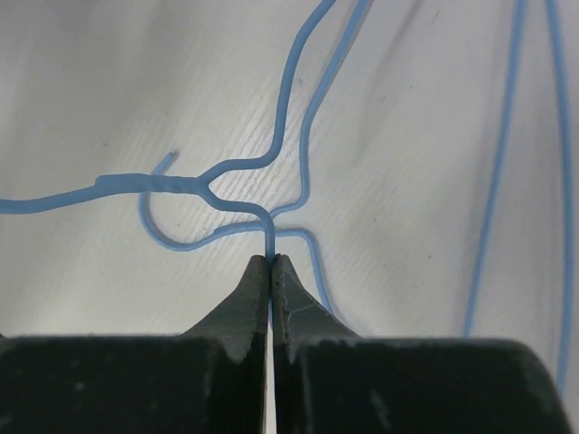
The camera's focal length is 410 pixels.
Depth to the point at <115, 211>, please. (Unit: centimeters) 25.2 centimeters
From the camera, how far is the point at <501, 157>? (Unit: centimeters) 19.9 centimeters
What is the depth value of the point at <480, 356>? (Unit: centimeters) 3.4 centimeters
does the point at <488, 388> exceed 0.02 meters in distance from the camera yep
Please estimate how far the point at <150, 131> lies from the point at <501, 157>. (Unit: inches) 7.5 inches
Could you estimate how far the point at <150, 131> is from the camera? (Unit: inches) 9.3 inches
